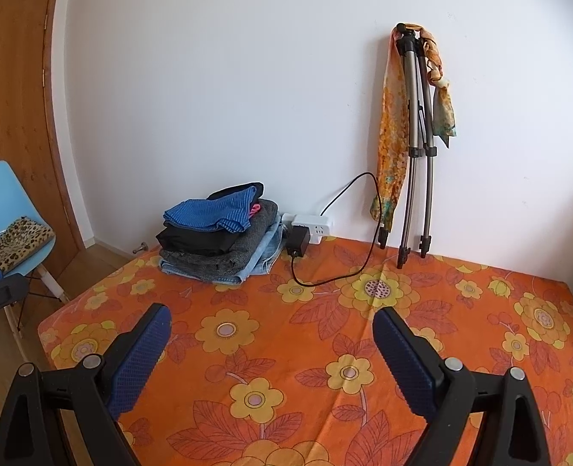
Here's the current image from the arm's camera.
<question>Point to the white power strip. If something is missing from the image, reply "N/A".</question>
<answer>column 311, row 224</answer>
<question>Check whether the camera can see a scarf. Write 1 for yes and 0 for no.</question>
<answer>1</answer>
